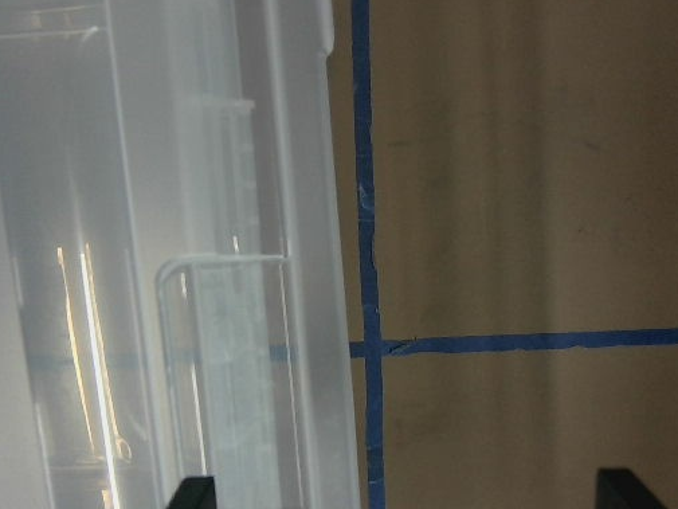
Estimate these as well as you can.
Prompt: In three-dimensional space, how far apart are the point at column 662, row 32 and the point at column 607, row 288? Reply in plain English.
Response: 14.6 centimetres

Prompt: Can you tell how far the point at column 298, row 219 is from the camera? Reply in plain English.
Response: That's 20.2 centimetres.

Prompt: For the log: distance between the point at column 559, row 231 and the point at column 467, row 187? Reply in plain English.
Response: Roughly 6.0 centimetres in a straight line.

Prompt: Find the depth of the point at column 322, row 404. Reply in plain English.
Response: It's about 20.4 centimetres away.

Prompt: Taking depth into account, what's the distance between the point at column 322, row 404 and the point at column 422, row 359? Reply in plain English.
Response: Estimated: 17.6 centimetres.

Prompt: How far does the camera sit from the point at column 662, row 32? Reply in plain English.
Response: Approximately 34.4 centimetres.

